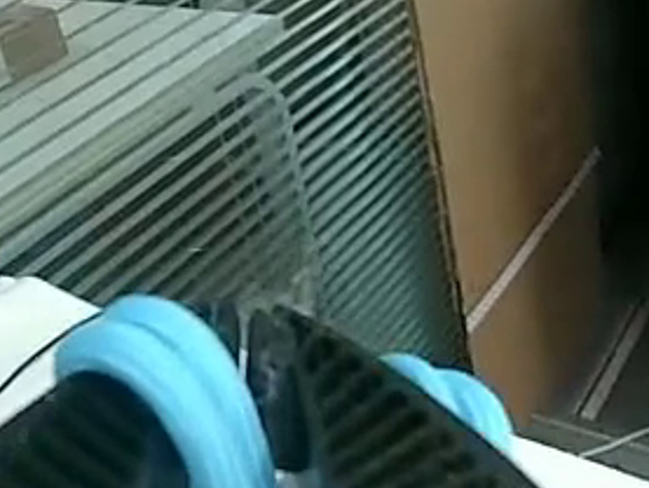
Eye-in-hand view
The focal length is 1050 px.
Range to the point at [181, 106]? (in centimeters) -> 102.2 centimeters
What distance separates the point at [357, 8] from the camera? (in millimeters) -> 1216 millimeters
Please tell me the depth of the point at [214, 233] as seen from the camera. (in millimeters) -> 1095 millimeters
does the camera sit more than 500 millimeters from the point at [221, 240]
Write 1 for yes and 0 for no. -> 1
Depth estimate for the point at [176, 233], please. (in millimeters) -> 1051 millimeters
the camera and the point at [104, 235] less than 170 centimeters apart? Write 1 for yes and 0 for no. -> 1
